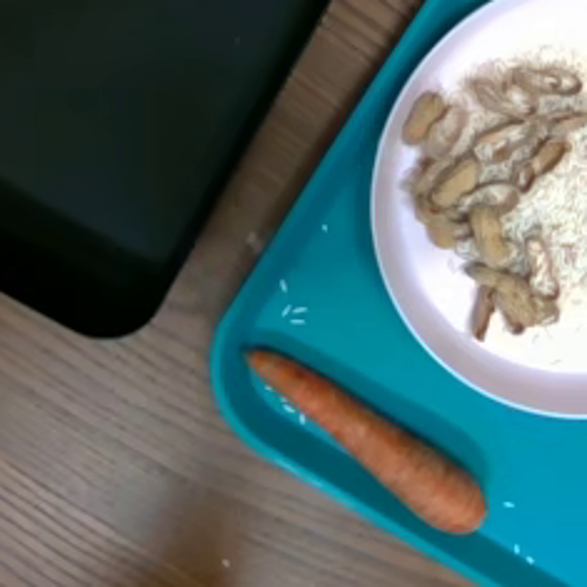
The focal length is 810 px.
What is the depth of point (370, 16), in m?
0.340
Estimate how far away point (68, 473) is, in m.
0.375
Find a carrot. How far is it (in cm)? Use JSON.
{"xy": [418, 475], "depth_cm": 35.0}
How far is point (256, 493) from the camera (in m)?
0.378
